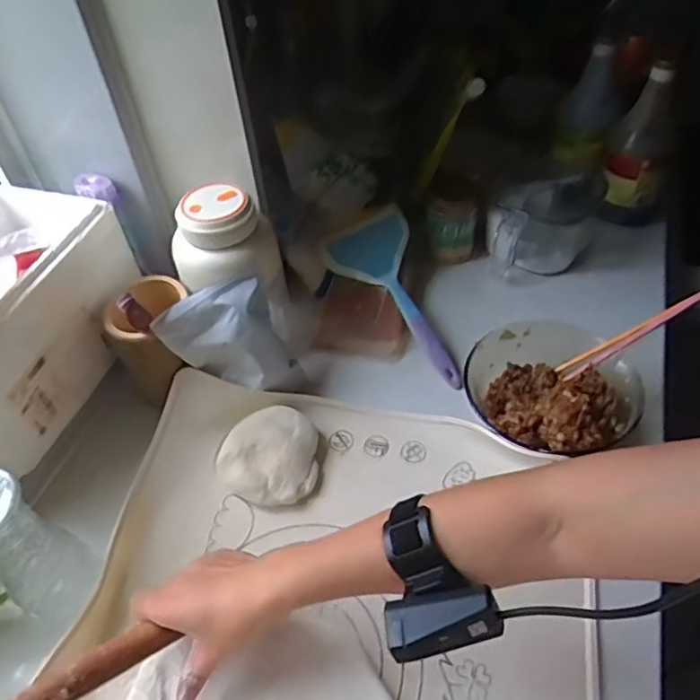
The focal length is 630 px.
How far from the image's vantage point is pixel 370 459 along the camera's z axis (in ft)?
2.177

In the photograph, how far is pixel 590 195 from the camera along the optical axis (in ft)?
2.968

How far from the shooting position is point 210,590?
1.491ft

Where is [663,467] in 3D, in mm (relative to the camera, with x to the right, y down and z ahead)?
(169, 63, 338)

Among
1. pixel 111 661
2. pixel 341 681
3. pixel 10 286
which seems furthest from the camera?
pixel 10 286

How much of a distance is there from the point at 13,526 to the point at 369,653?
30.2 cm

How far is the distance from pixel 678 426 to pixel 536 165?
18.04 inches

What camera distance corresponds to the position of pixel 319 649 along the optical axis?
52.5 cm

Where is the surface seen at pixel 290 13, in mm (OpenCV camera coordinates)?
(-73, -412, 765)

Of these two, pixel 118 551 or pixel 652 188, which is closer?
pixel 118 551

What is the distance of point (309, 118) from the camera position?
0.867 m

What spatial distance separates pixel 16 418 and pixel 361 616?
0.367 meters

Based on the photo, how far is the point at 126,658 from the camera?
18.17 inches

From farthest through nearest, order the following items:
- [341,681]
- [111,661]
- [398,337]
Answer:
[398,337], [341,681], [111,661]

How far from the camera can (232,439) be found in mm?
633

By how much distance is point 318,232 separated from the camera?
2.840 feet

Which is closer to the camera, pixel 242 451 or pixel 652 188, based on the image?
pixel 242 451

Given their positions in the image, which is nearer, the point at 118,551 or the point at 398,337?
the point at 118,551

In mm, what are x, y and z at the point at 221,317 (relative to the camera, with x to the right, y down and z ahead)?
(-131, -33, 638)

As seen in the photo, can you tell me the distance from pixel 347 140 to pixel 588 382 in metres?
0.488

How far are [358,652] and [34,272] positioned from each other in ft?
1.479

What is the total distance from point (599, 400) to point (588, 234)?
294 millimetres

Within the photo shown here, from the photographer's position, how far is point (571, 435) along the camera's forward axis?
0.595 metres
